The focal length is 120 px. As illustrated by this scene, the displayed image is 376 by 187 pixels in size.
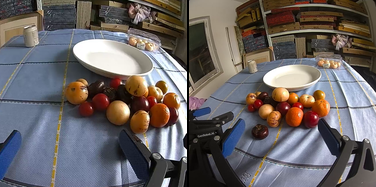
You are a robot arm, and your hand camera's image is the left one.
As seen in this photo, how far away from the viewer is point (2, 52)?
0.383 metres

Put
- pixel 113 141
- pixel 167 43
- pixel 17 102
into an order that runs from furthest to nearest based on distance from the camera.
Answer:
pixel 167 43 > pixel 17 102 > pixel 113 141

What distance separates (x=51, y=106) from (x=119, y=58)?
0.283m

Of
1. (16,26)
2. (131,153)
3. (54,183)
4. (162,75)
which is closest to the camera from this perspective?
(131,153)

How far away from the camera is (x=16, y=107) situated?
0.212 metres

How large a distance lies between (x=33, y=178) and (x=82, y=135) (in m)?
0.106

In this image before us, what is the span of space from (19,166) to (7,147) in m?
0.101

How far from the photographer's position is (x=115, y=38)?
0.592 metres

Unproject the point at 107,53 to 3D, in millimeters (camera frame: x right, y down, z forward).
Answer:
(53, -146, 424)

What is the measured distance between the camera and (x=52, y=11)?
3.660 feet

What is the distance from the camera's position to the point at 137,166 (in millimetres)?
77

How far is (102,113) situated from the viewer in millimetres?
231

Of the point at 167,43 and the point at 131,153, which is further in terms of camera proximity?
the point at 167,43

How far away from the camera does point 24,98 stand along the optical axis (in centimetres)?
23.5

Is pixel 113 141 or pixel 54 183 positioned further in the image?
pixel 113 141

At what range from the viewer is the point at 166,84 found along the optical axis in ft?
0.921

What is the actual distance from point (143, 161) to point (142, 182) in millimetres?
120

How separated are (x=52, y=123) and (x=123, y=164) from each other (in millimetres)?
141

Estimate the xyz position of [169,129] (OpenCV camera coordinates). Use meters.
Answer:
(0.170, 0.074, 0.221)

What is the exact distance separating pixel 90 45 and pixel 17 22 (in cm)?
122.4

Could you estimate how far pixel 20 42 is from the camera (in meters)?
0.477

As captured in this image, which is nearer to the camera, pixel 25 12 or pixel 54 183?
pixel 54 183

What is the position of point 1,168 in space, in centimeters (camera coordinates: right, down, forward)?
(-6.2, 5.4, 5.4)
